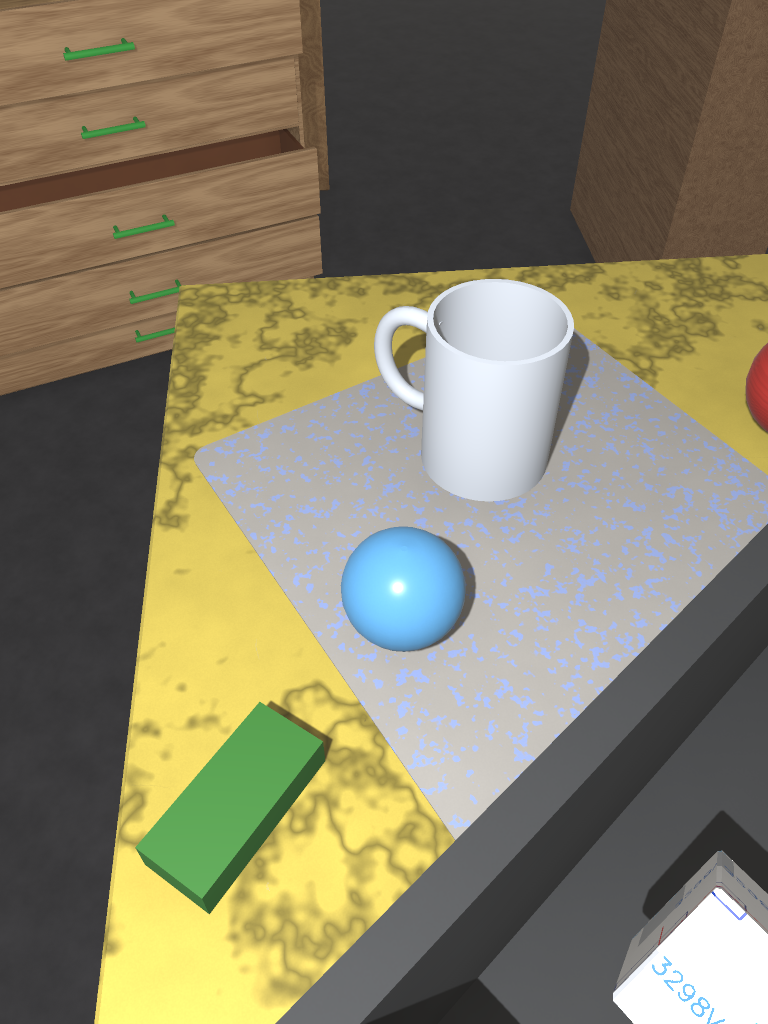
(1) depth of the ball at (403,589)
(in millimeters)
Solution: 359 millimeters
(2) Could you figure out which of the block at (232,806) and the mug at (480,398) is farther away?
Solution: the mug
(3) From where the camera stands, is pixel (653,83) or pixel (686,1005) closer?
Solution: pixel (686,1005)
